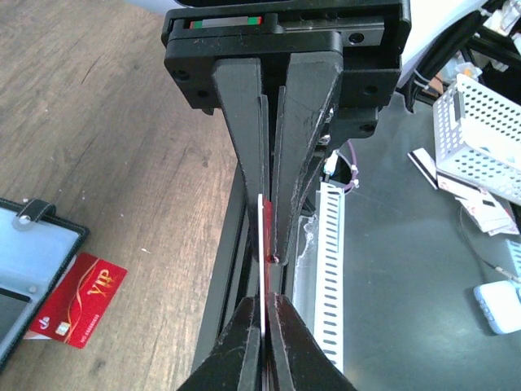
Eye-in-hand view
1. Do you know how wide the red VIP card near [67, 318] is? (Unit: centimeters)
5.4 cm
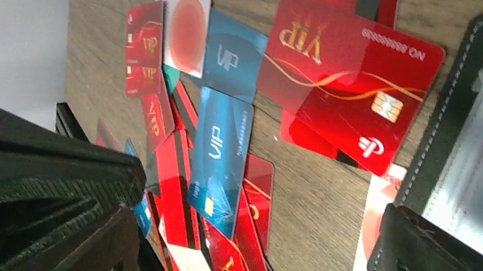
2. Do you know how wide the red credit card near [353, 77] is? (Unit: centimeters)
5.4 cm
